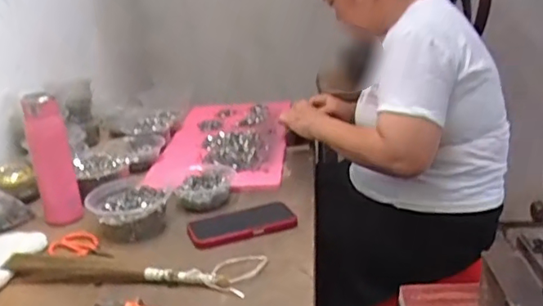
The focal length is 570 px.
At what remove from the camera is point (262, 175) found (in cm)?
107.8

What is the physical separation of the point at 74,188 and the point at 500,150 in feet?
2.729

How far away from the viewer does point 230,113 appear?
1527mm

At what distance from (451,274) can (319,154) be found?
442mm

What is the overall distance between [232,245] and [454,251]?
61.5cm

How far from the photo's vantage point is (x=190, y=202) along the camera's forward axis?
97.5cm

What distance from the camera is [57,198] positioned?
95.7cm

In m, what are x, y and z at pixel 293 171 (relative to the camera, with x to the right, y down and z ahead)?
(0.043, 0.036, 1.114)

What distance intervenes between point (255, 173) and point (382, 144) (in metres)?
0.269

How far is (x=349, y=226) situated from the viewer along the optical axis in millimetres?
1249

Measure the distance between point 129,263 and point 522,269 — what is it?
53.9 cm

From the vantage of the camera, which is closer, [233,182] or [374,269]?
[233,182]

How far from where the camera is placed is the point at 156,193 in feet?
3.090

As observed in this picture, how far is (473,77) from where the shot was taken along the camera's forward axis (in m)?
1.104

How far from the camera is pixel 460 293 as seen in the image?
2.492 ft

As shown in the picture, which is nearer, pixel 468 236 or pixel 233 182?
pixel 233 182

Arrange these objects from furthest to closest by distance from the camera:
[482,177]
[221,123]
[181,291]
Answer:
1. [221,123]
2. [482,177]
3. [181,291]

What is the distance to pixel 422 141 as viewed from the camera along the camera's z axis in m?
1.161

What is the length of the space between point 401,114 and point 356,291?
0.453m

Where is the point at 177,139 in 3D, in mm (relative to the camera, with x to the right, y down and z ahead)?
(-218, -31, 1315)

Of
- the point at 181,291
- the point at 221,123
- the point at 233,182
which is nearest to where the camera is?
the point at 181,291

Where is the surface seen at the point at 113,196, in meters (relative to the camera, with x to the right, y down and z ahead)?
(-0.264, 0.073, 0.943)

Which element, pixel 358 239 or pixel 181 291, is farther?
pixel 358 239
